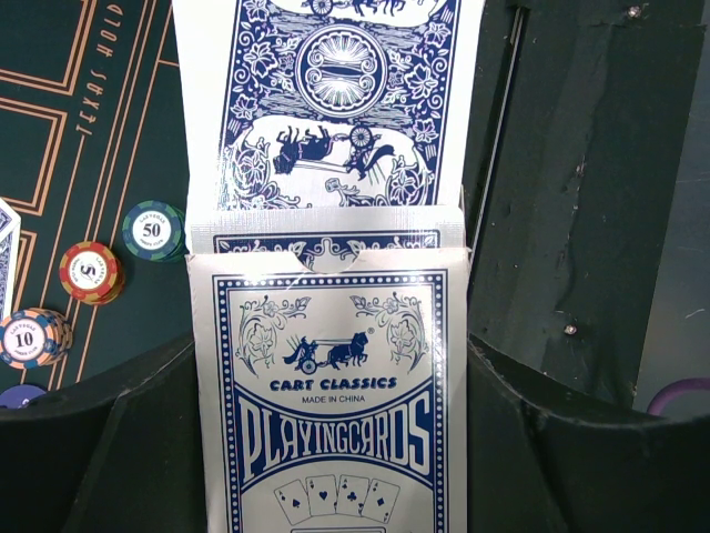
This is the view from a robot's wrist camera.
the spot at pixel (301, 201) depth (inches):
4.0
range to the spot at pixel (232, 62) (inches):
4.0
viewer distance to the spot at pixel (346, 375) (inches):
4.0
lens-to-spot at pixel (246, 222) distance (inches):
4.0
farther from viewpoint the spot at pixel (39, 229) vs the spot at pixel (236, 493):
spot at pixel (39, 229)
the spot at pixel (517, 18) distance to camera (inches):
13.0
